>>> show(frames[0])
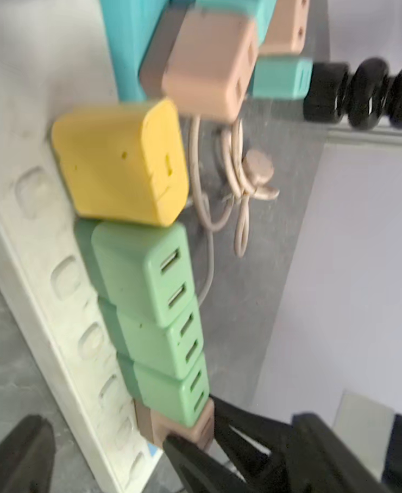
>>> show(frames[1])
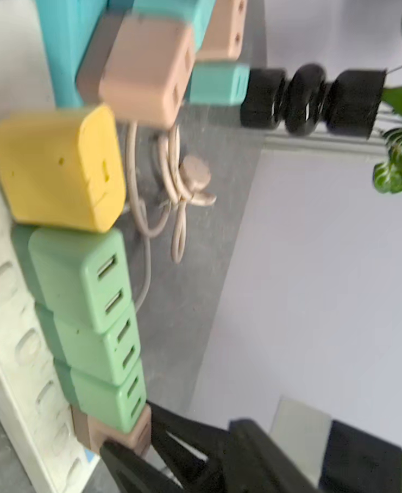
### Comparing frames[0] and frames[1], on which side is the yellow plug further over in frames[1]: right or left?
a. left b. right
a

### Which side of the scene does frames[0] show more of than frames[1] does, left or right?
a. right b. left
b

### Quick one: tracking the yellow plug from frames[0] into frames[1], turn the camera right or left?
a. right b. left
b

